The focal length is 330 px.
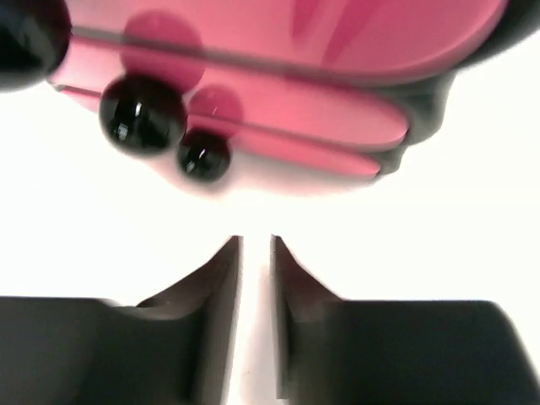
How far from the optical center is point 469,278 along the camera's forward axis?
0.18m

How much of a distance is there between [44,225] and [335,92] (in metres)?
0.23

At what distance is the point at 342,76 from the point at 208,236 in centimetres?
14.5

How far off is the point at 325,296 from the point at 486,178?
151mm

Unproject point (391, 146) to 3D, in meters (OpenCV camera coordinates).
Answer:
(0.049, -0.025, 0.133)

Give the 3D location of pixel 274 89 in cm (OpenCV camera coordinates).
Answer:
(0.1, -3.7, 10.3)

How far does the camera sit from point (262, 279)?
0.20 meters

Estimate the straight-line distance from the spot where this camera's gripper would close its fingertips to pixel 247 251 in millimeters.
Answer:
55

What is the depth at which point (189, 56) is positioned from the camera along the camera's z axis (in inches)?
3.76

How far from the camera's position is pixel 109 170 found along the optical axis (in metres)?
0.23

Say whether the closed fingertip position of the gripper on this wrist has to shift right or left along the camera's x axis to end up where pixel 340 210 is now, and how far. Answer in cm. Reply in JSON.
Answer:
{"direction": "right", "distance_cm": 4.8}

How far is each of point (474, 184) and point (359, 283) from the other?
8.5 cm

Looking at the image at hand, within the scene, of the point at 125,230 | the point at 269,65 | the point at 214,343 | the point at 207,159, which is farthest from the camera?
the point at 125,230

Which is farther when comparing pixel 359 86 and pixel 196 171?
pixel 196 171

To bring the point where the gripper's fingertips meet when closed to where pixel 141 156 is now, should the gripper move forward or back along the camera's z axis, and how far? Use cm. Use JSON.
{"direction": "back", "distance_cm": 2.5}

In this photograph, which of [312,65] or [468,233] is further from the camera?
[468,233]

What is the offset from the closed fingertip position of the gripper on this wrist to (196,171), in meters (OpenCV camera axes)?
(-0.032, -0.035, 0.022)

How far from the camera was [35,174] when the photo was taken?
23.7cm

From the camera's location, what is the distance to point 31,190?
23.6 cm

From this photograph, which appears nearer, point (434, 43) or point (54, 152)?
point (434, 43)

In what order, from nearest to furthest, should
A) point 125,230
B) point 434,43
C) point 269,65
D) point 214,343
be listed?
point 434,43, point 269,65, point 214,343, point 125,230

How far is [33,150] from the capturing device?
0.24 metres

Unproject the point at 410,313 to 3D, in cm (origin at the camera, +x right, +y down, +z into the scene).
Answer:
(1.4, 1.1, 3.3)

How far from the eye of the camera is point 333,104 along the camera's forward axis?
0.10m

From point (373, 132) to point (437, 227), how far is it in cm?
9.5

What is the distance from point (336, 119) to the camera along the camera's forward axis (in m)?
0.11
